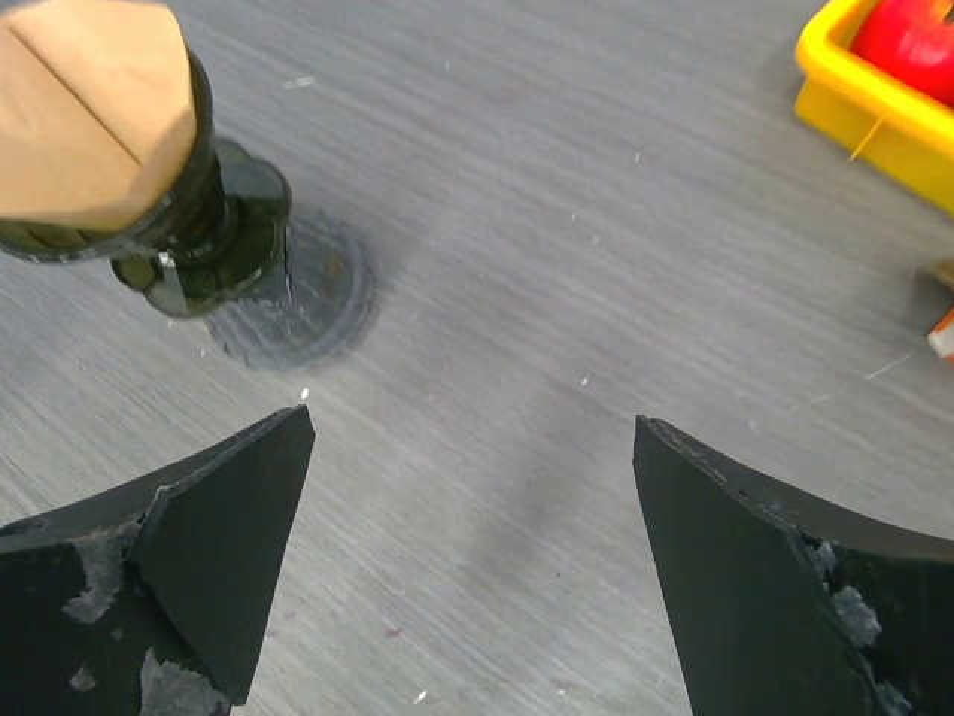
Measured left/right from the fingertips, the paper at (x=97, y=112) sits 12.3 centimeters left.
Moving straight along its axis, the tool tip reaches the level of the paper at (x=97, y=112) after 10.1 centimeters.
